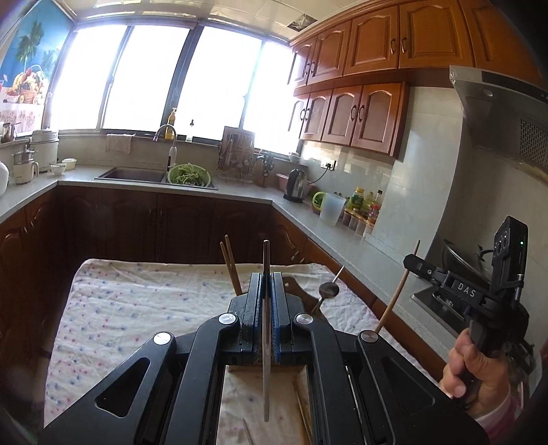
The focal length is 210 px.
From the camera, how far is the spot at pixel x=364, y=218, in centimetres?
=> 115cm
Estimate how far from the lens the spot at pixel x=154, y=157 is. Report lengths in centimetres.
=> 146cm
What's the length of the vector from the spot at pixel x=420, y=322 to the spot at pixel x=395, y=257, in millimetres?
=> 479mm
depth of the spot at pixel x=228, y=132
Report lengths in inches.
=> 59in
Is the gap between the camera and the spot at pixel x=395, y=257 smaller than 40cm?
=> No
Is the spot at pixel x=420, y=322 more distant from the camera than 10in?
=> Yes
